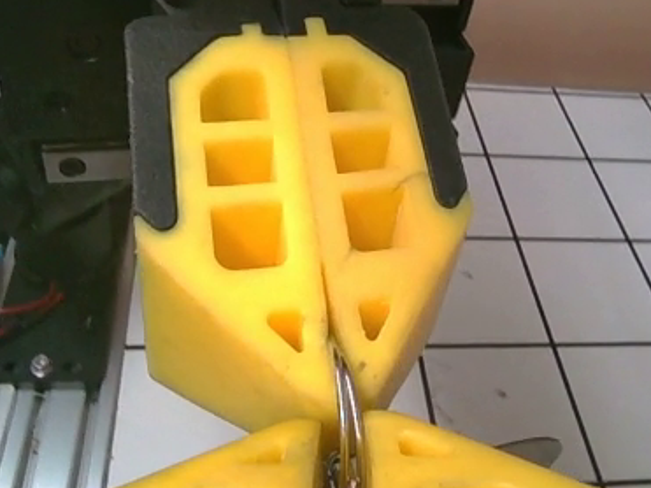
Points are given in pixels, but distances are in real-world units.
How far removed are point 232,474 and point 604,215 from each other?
583mm

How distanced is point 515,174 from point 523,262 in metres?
0.10

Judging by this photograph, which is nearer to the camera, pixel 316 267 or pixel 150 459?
pixel 316 267

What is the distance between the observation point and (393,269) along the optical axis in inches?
3.94

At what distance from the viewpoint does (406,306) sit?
0.10 m

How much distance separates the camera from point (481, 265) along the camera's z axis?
0.54 meters

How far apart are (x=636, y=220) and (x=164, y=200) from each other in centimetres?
58.0

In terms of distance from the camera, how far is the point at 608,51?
2.500 ft

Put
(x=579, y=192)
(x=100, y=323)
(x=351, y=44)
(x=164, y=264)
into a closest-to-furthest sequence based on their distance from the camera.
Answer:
(x=164, y=264) < (x=351, y=44) < (x=100, y=323) < (x=579, y=192)

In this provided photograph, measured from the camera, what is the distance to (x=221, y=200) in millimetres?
99

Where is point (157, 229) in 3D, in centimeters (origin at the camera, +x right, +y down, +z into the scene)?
(-2.3, -0.2, 9.5)

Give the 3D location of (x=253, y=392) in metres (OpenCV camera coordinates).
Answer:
(-0.010, 0.020, 0.098)

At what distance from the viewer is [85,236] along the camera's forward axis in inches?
16.87

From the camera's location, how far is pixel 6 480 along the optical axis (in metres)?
0.40

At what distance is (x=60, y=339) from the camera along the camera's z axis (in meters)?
0.45

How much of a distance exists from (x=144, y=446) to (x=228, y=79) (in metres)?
0.35

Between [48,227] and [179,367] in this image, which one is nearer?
[179,367]

